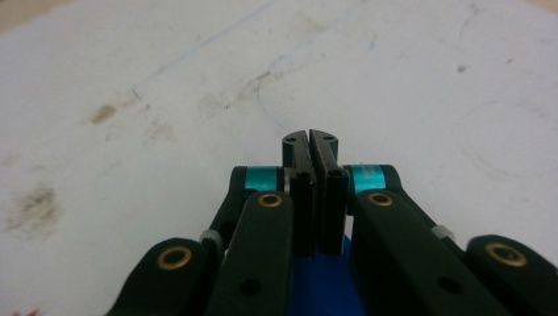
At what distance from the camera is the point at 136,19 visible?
23.2 centimetres

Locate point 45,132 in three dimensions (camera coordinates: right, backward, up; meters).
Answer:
(-0.147, -0.179, 0.016)

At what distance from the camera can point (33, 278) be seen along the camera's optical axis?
135 mm

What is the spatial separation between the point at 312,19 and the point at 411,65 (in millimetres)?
82

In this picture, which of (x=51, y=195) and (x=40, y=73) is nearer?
(x=51, y=195)

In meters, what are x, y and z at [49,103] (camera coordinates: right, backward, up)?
(-0.154, -0.191, 0.037)

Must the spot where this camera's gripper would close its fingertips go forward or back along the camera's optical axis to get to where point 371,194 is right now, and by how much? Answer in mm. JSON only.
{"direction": "back", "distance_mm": 36}

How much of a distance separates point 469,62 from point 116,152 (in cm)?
22.9

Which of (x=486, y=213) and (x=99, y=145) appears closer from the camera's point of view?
(x=486, y=213)

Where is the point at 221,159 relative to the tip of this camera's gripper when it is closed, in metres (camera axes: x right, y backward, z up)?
(-0.041, -0.049, 0.005)

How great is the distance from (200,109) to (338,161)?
0.09m

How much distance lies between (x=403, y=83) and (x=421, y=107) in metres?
0.02

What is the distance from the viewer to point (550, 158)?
0.15 meters

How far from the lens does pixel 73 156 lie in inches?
6.64

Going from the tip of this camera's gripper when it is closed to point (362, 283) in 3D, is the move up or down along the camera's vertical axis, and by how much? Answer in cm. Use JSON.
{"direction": "down", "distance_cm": 2.6}

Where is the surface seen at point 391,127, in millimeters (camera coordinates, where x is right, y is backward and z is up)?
(65, -165, 18)

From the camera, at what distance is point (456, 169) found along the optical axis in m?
0.15

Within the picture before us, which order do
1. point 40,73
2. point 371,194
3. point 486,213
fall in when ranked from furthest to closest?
1. point 40,73
2. point 486,213
3. point 371,194

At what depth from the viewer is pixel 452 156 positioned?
15.3 cm

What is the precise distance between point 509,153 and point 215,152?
16.1cm

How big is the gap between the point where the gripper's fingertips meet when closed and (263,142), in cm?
5.7

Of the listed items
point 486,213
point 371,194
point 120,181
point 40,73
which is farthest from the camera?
point 40,73

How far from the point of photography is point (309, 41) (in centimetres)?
20.6

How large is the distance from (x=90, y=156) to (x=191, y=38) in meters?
0.11

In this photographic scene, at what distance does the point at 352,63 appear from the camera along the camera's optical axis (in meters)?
0.19

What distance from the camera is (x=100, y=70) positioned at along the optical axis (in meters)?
0.20

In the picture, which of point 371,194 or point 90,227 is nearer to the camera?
point 371,194
